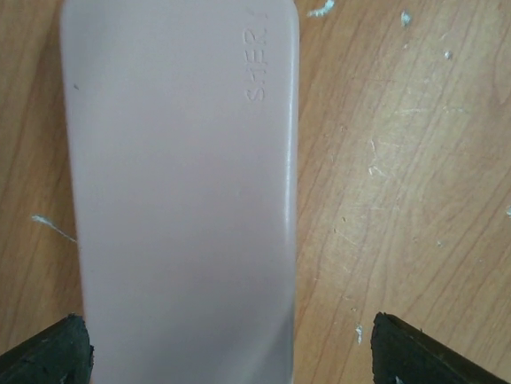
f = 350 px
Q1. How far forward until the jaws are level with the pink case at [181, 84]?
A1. 31 mm

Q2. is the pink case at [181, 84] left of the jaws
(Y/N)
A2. Y

